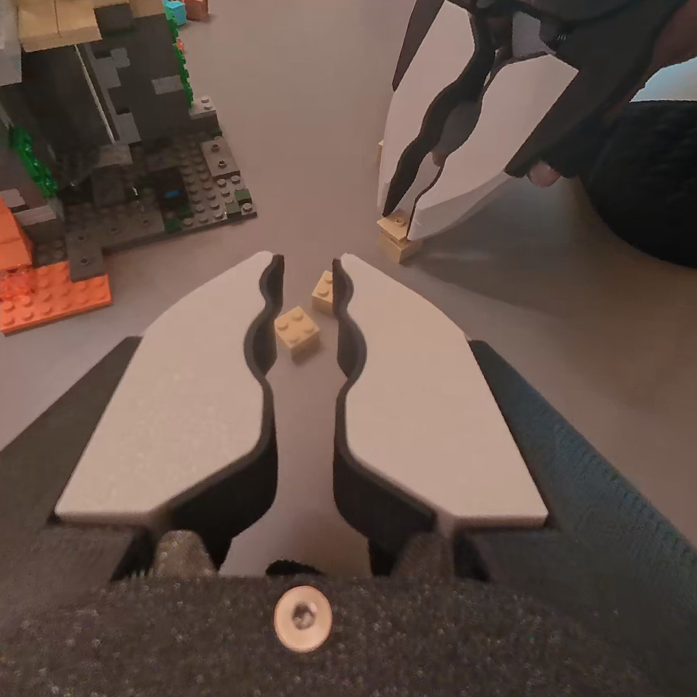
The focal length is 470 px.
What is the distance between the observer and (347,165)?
0.272 meters

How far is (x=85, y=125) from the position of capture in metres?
0.242

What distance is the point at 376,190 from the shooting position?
263 millimetres

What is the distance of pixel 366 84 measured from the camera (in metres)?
0.317

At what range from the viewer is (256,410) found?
79 mm

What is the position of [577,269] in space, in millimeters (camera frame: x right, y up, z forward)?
(112, 41, 241)

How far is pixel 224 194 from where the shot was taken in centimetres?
24.8

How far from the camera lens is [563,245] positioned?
24.8cm

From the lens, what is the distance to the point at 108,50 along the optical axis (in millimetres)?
216

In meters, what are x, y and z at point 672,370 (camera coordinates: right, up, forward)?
(0.136, -0.007, 0.215)

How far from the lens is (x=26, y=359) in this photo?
0.196 m

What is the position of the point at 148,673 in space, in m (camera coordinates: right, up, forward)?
(-0.019, -0.030, 0.048)
